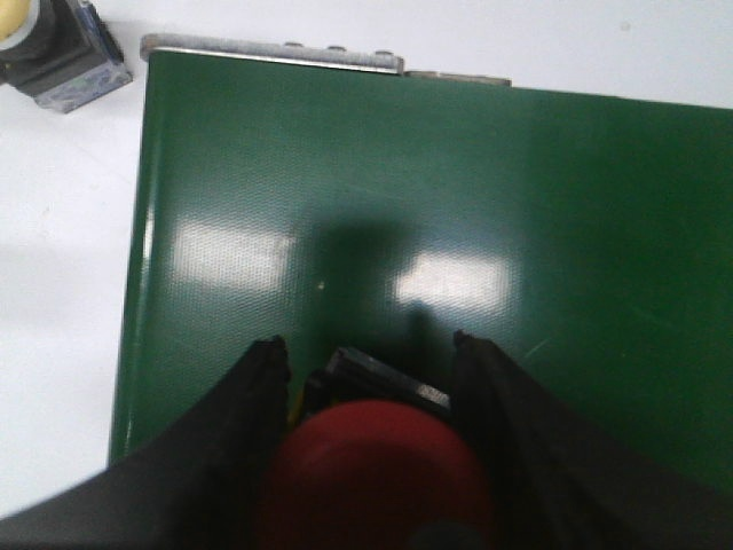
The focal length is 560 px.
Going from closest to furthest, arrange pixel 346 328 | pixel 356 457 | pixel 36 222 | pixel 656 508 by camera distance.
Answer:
pixel 656 508, pixel 356 457, pixel 346 328, pixel 36 222

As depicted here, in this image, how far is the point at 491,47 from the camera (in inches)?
9.45

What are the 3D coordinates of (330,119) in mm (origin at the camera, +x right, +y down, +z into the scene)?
(-11, -39, 170)

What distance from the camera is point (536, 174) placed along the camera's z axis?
170 millimetres

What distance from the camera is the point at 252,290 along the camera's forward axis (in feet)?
0.557

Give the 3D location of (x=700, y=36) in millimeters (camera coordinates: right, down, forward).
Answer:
(142, -91, 241)

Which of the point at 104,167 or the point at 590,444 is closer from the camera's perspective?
the point at 590,444

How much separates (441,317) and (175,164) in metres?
0.093

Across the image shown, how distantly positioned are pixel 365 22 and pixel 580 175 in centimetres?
12.1

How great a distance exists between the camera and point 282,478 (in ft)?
0.313

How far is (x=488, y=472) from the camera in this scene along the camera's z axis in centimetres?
10.2

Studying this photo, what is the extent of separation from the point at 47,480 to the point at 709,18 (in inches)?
13.34

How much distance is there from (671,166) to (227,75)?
0.137m

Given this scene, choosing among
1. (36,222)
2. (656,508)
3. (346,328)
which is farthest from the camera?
(36,222)

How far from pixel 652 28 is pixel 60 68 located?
23.7cm

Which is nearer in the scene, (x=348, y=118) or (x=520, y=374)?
(x=520, y=374)

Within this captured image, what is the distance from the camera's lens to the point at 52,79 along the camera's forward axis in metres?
0.208

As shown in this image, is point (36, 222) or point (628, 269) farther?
point (36, 222)

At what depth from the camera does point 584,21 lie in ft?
0.789

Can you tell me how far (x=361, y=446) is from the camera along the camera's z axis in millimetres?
95

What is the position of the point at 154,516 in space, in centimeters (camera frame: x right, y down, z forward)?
(-2.3, 2.9, 6.1)

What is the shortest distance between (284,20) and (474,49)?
0.082 m

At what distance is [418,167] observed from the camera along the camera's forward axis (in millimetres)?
171
